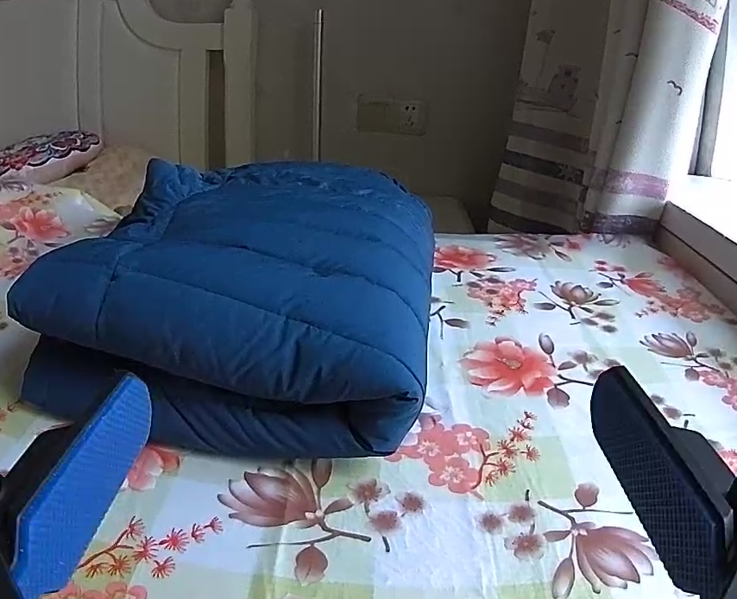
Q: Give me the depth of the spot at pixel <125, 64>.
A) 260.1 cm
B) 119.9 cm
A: B
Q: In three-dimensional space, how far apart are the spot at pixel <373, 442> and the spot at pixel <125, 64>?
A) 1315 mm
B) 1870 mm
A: A
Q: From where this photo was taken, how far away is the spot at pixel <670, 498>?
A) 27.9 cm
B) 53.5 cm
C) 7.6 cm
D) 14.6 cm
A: C
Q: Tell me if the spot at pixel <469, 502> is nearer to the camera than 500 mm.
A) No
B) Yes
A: B
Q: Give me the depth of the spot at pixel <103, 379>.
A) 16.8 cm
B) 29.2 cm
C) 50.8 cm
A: B
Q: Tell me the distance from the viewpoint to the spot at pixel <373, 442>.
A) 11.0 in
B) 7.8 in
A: A
